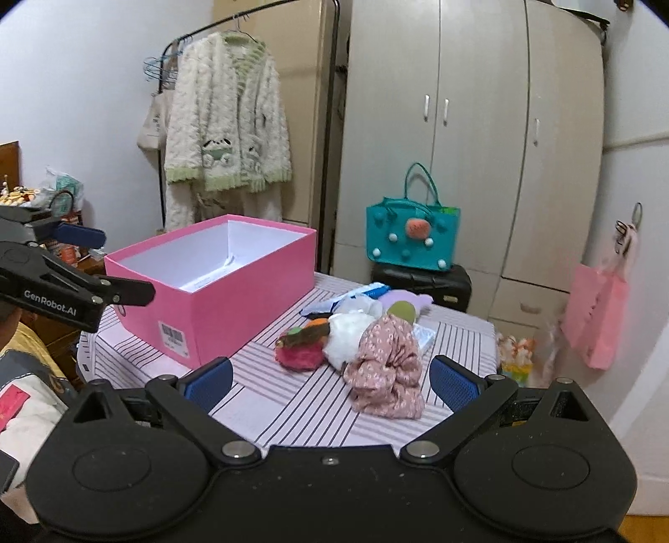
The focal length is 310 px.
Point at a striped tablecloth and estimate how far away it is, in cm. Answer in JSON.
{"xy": [292, 401], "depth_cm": 31.0}
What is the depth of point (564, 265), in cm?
97.0
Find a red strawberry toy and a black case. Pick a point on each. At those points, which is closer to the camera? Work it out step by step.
Red strawberry toy: at (299, 355), depth ≈ 33.4 cm
Black case: at (422, 280), depth ≈ 97.8 cm
Comparison: 33.4 < 97.8
Closer: red strawberry toy
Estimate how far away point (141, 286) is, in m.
0.184
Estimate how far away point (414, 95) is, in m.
0.934
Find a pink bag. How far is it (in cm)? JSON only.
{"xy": [596, 313], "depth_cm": 66.2}
